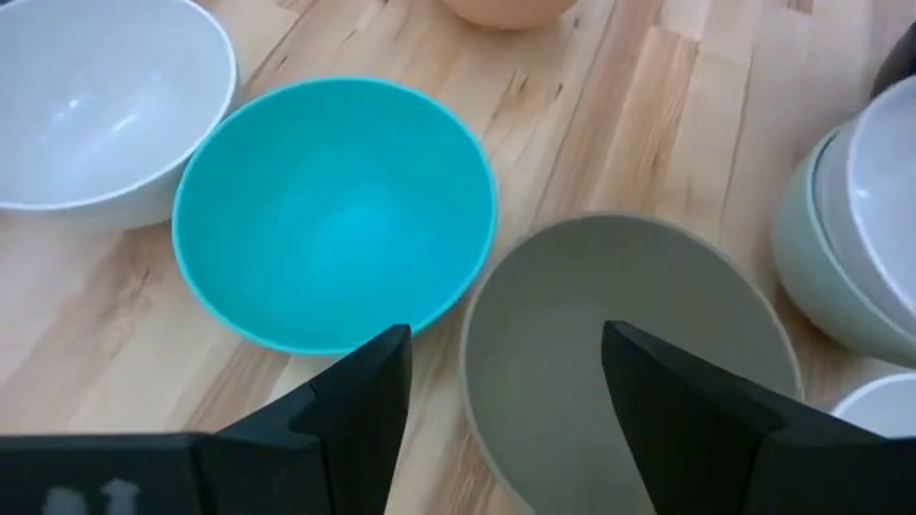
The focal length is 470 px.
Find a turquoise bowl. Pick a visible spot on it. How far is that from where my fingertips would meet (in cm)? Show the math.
Where the fingertips would meet: at (505, 343), depth ≈ 11.0 cm
Turquoise bowl: at (335, 213), depth ≈ 28.2 cm
Ahead = object depth - fingertip depth = 28.2 - 11.0 = 17.2 cm
Right of the fingertips ≈ -8.7 cm
Down from the fingertips ≈ -4.8 cm
Straight-line distance = √(ahead² + right² + down²) = √(17.2² + (-8.7)² + (-4.8)²) = 19.9 cm
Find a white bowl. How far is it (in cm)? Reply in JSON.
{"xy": [119, 86], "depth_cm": 29.0}
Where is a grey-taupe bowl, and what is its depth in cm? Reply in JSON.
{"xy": [608, 266], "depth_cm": 24.7}
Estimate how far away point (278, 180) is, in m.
0.262
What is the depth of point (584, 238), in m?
0.234
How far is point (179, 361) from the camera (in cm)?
25.8
